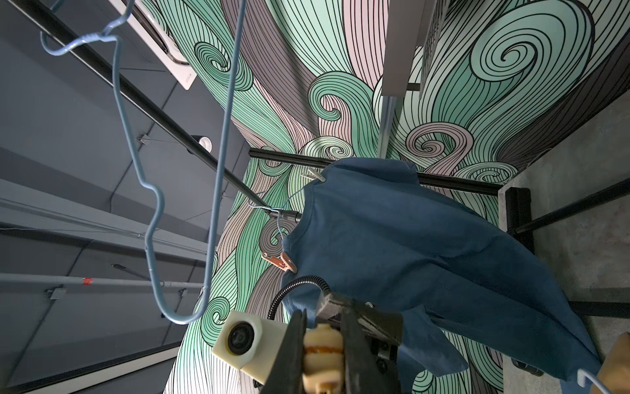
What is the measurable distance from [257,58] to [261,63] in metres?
0.01

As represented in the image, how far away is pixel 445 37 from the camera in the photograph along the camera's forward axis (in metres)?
0.40

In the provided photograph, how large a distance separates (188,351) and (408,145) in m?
0.99

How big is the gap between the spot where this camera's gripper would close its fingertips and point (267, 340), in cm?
12.7

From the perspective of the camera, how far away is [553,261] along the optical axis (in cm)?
45.6

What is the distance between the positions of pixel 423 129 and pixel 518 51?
0.24 meters

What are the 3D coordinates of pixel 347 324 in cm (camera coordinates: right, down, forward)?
(1.0, 4.5, 8.2)

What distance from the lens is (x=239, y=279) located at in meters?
0.81

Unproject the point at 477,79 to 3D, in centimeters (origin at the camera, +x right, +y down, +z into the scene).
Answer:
(32.2, -22.0, 45.3)

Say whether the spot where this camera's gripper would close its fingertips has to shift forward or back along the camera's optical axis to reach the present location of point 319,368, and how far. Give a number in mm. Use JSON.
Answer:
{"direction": "back", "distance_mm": 25}

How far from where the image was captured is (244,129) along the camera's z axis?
33.75 inches

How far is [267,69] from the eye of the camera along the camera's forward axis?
0.56m

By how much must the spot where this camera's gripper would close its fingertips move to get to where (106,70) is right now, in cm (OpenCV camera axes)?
(-24.0, -18.0, 15.1)

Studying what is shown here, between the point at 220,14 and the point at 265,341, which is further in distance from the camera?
the point at 220,14

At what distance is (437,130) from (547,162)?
0.25 m

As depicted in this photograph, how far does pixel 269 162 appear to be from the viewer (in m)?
0.97

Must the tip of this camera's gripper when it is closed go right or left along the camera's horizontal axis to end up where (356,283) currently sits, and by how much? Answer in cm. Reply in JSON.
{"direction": "right", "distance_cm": 6.7}

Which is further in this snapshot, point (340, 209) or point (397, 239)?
point (340, 209)

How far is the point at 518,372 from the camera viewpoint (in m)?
0.51

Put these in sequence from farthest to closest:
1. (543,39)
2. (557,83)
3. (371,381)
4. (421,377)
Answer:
(421,377) → (557,83) → (543,39) → (371,381)

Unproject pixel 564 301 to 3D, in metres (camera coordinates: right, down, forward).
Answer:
(0.408, 0.168, 0.370)

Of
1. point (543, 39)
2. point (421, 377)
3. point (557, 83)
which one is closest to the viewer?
point (543, 39)

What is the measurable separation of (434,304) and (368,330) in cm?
29.8

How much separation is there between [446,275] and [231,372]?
712mm

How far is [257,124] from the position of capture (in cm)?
80.1

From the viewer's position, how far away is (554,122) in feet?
1.60

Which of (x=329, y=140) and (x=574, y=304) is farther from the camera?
(x=329, y=140)
